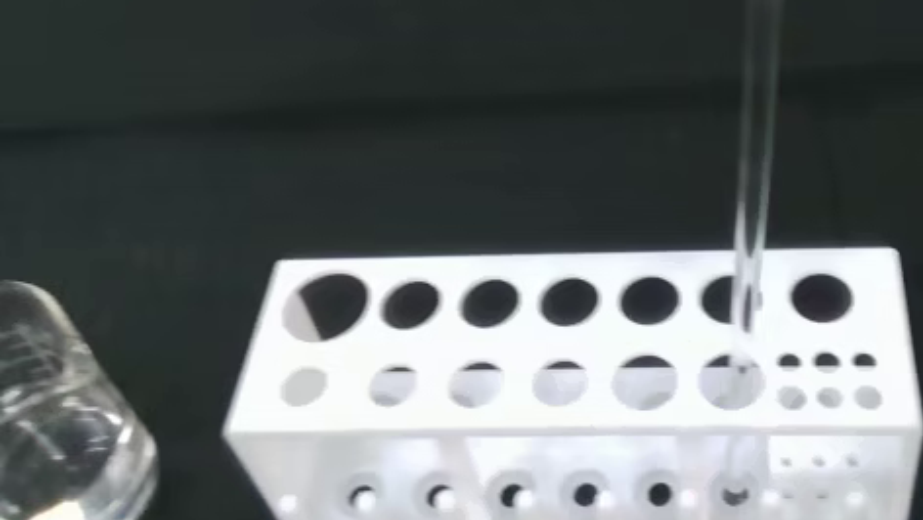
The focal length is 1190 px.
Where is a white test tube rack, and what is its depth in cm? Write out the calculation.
Pixel: (587, 376)
Edge pixels: (231, 403), (920, 403)
Size in the image = 920 - 231 = 689 px
Physical size: about 22.7 cm
Depth = focal length * physical size / size in the image = 1190 * 22.7 / 689 = 39.2 cm
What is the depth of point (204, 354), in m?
0.525
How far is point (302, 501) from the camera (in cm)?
42.1
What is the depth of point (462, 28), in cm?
66.0
